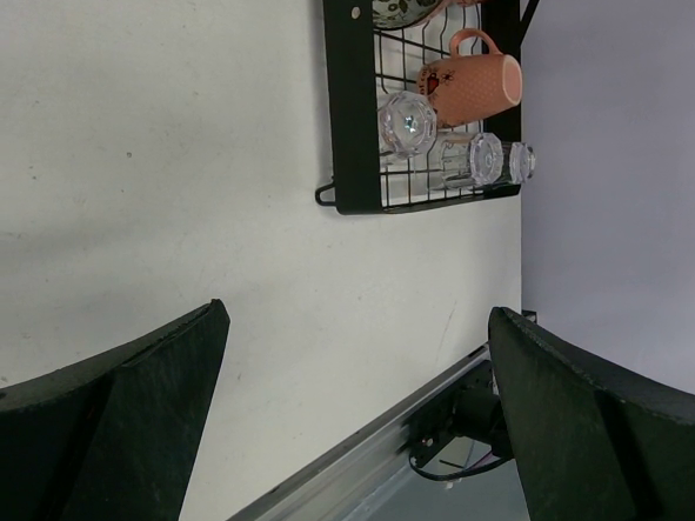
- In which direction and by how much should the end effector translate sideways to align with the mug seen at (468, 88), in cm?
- right 9.0 cm
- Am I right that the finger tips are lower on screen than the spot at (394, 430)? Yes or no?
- no
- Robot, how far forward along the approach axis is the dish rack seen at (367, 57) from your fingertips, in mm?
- 252 mm
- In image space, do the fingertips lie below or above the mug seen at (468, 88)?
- below
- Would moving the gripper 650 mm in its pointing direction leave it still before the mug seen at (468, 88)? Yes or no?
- no
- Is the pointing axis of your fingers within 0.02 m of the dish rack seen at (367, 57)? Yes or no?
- no
